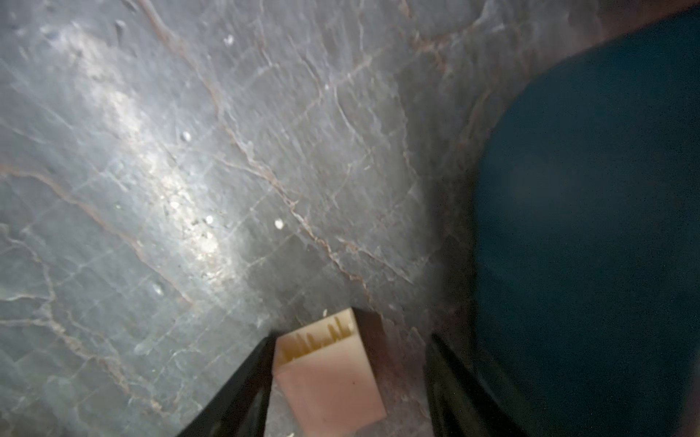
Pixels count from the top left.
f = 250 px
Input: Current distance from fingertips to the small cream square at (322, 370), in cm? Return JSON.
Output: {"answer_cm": 1.2}
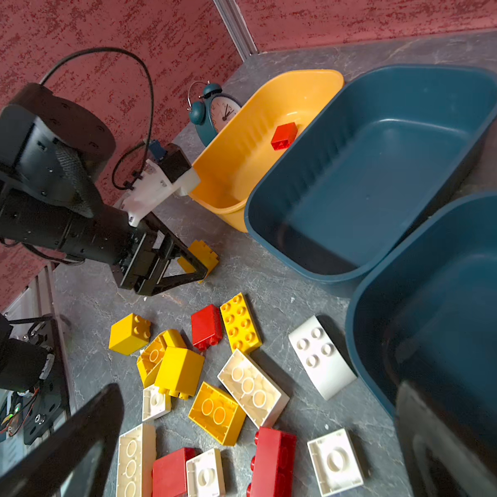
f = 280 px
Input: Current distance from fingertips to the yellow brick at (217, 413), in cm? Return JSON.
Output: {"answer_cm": 19.3}
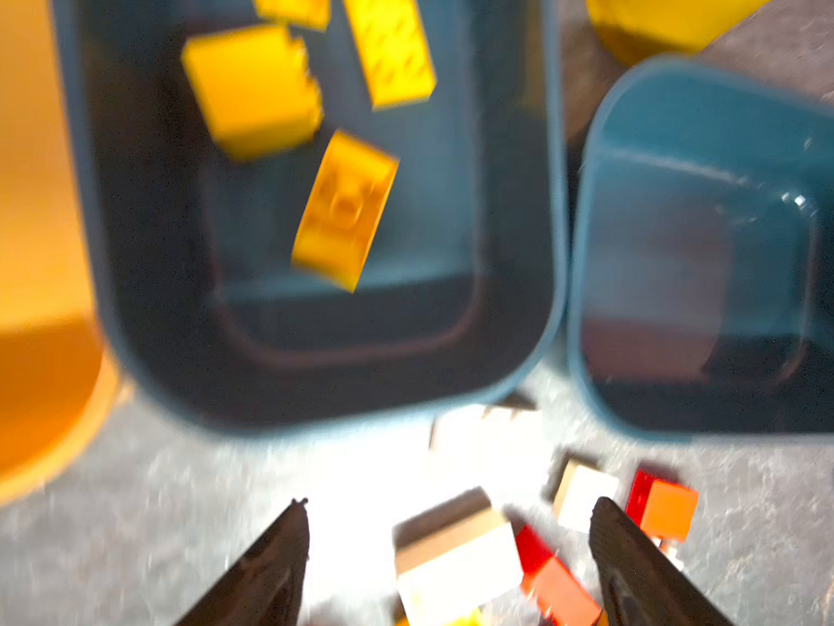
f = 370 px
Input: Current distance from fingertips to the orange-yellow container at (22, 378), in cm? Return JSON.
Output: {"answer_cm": 20.0}
